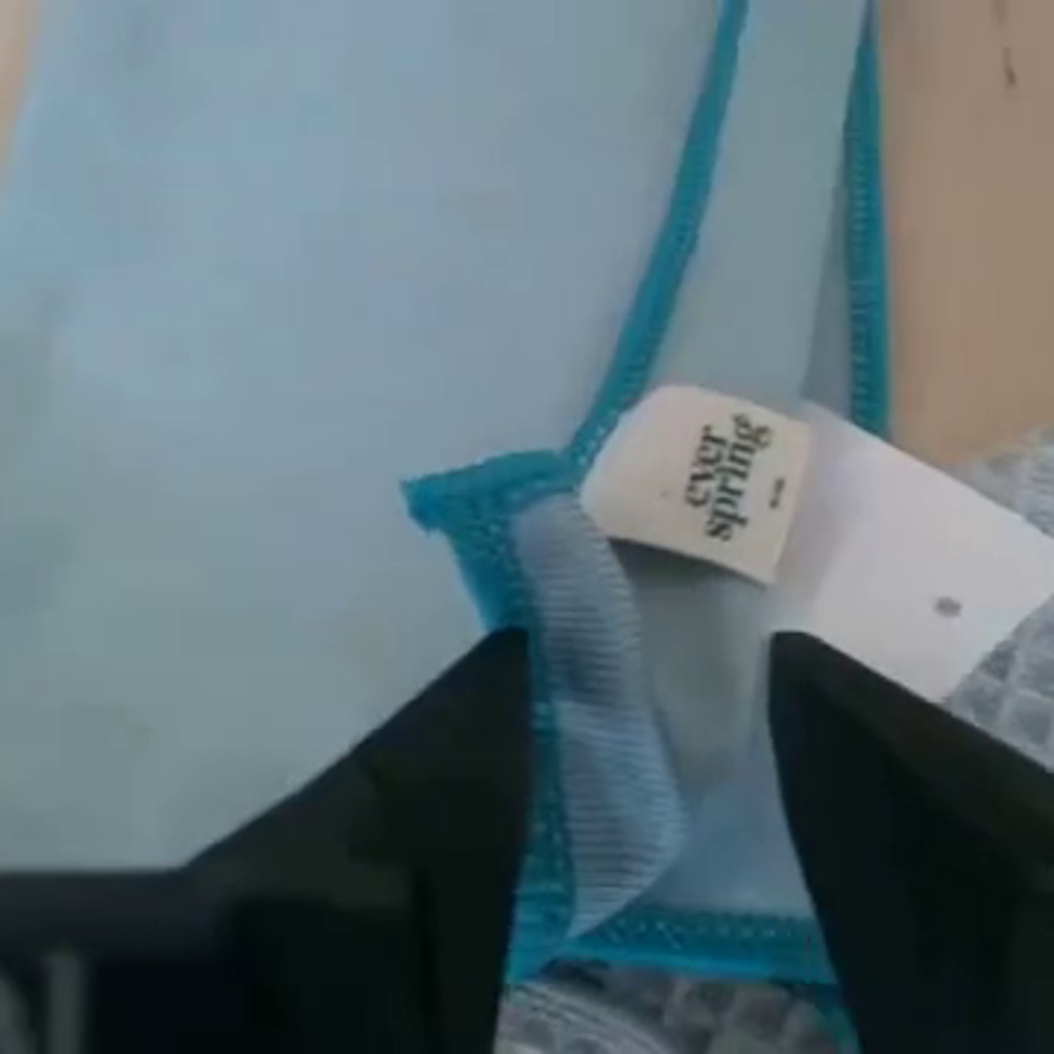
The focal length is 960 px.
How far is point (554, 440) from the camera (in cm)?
15.2
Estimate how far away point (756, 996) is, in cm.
11.5
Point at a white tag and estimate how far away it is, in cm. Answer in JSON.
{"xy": [698, 472], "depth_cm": 13.4}
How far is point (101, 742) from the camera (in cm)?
14.5
